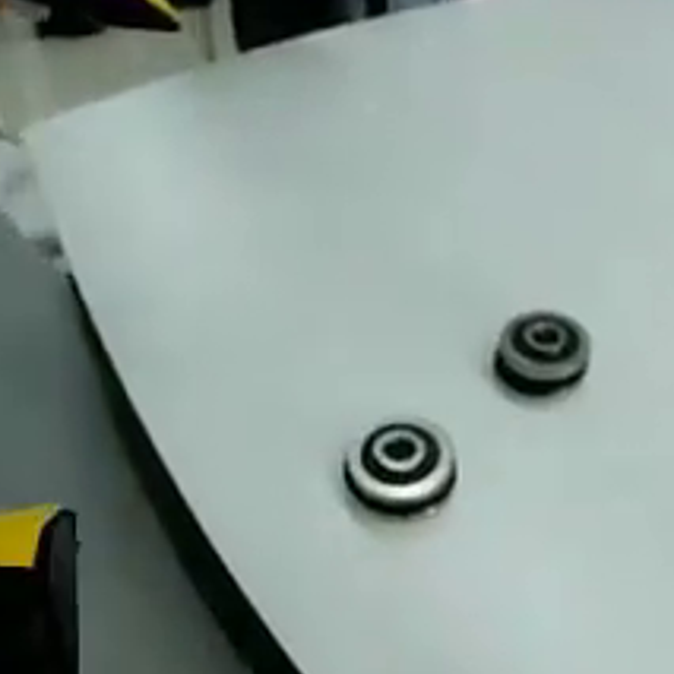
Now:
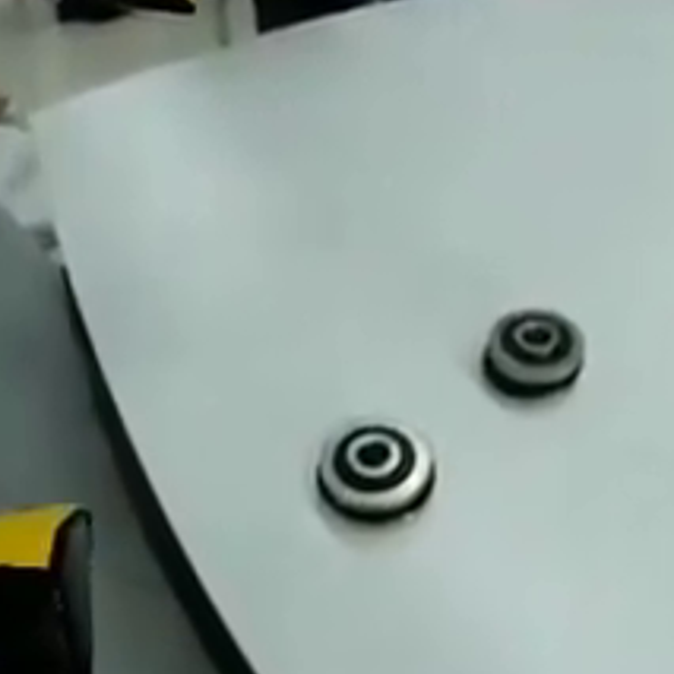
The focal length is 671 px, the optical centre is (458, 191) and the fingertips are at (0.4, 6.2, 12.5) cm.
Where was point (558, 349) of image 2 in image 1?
[566, 349]
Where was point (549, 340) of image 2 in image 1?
[557, 340]
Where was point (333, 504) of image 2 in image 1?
[361, 498]
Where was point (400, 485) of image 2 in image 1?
[424, 479]
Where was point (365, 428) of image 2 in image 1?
[391, 425]
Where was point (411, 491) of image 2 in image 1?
[435, 485]
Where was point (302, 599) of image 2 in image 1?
[334, 593]
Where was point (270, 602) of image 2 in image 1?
[303, 597]
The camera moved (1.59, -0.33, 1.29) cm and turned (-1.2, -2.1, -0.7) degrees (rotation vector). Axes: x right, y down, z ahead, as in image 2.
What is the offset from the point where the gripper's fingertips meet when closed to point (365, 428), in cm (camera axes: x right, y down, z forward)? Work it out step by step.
In image 1: (391, 425)
Lens distortion: small
Corrected for the turn = (391, 425) rotated by (1.2, 2.1, 0.7) degrees = (413, 408)
Disparity in x = 413 - 365 = 48 px
Pixels from centre = 413 - 458 = -45 px
Depth = (focal length * move right - pixels from centre * move ahead) / disparity = (671 * 1.59 - (-45) * 1.29) / 48 = (1066.89 - (-58.05)) / 48 = 1124.94 / 48 = 23.4 cm
Right of the camera ≈ -3.4 cm
Down from the camera ≈ 8.8 cm
From the fingertips = (right, down, depth) - fingertips = (-3.4, 8.8, 23.4) - (0.4, 6.2, 12.5) = (-3.8, 2.6, 10.9) cm
Is that point where the fingertips would close? no
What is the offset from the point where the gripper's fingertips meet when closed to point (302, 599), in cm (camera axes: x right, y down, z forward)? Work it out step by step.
In image 1: (334, 593)
Lens distortion: too large to triangulate
Depth ≈ 19.8 cm
Right of the camera ≈ -5.4 cm
Down from the camera ≈ 14.2 cm
From the fingertips = (right, down, depth) - fingertips = (-5.4, 14.2, 19.8) - (0.4, 6.2, 12.5) = (-5.8, 8.0, 7.3) cm
Is that point where the fingertips would close? no
